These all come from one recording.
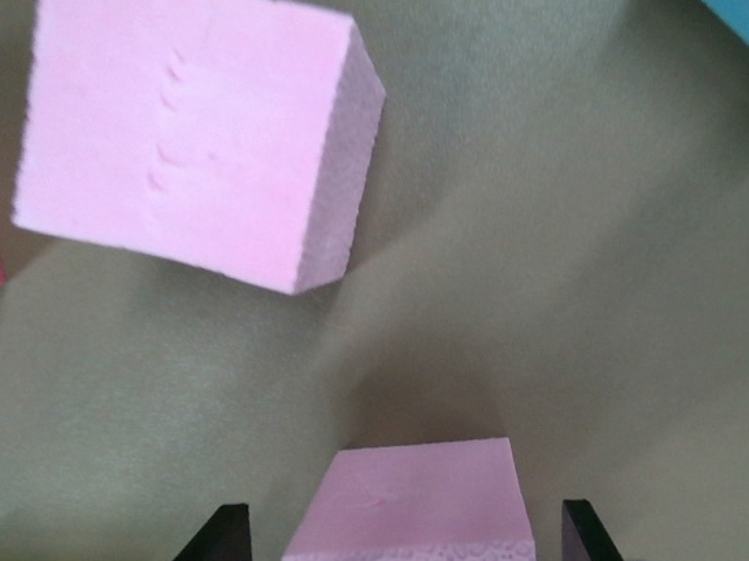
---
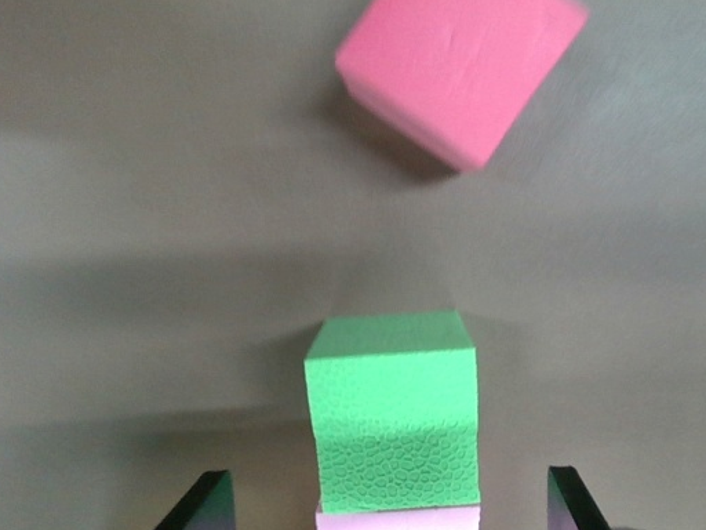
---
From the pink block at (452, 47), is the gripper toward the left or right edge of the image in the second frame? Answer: left
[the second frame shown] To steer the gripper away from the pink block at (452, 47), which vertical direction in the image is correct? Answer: down
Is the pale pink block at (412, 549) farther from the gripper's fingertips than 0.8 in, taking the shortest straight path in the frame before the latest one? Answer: yes
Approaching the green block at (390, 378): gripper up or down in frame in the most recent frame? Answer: up
